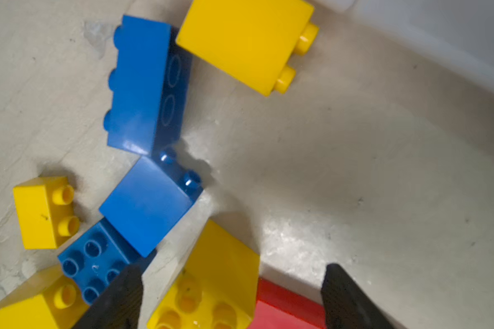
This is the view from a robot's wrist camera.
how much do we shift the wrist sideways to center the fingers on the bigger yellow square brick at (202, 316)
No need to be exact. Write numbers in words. Ten millimetres to the left
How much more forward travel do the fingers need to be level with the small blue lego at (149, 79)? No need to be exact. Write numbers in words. Forty-one millimetres
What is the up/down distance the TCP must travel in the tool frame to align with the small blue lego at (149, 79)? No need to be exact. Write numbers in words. Fifty-three millimetres up
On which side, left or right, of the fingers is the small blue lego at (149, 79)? Left
